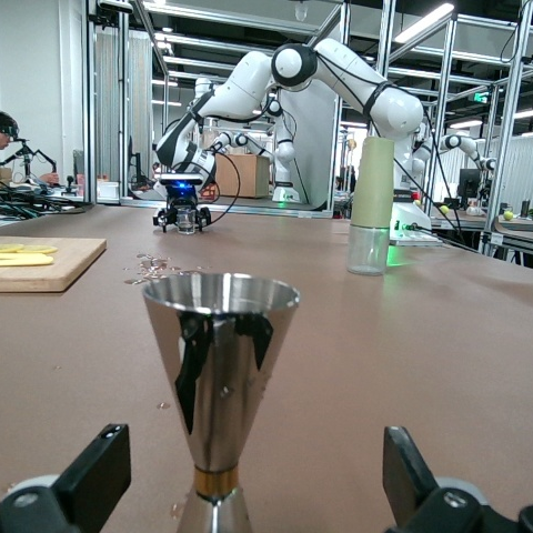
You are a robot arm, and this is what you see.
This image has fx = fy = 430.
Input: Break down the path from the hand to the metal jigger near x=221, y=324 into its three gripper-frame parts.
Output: left 0.007m, up 0.051m and back 0.042m
